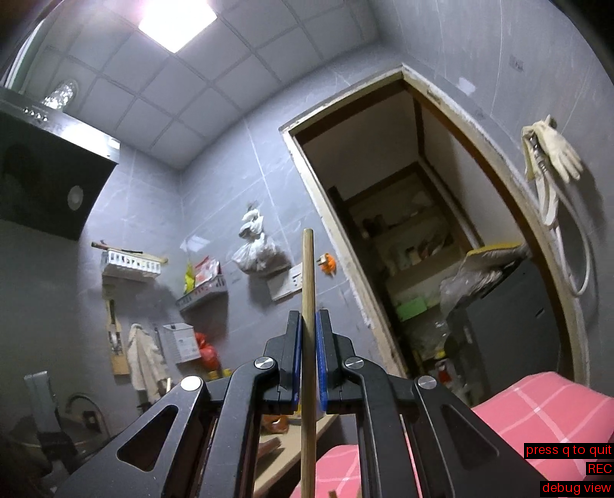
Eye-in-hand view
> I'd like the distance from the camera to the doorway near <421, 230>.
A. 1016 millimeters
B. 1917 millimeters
B. 1917 millimeters
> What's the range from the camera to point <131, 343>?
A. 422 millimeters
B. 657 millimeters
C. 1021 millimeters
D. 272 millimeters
B. 657 millimeters
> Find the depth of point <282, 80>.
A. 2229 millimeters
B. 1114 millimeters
B. 1114 millimeters
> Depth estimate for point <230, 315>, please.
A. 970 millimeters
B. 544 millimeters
A. 970 millimeters
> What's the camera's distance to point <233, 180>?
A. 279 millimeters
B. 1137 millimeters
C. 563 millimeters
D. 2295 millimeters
B. 1137 millimeters
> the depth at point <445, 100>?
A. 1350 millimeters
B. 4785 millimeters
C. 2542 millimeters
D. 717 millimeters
D. 717 millimeters
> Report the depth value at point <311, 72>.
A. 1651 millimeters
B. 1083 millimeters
B. 1083 millimeters
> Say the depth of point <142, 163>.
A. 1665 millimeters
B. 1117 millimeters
B. 1117 millimeters
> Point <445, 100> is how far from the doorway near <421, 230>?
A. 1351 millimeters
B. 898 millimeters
A. 1351 millimeters
